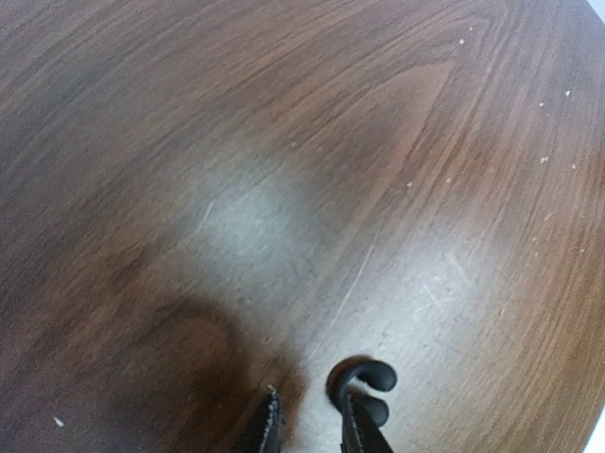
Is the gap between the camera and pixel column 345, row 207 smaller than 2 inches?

No

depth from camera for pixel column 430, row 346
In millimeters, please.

It's roughly 126 millimeters from the lens.

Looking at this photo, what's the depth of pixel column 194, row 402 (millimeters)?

I'd estimate 101 millimeters.

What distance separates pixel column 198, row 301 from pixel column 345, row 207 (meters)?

They're about 0.065 meters apart.

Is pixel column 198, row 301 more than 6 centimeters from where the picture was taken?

Yes

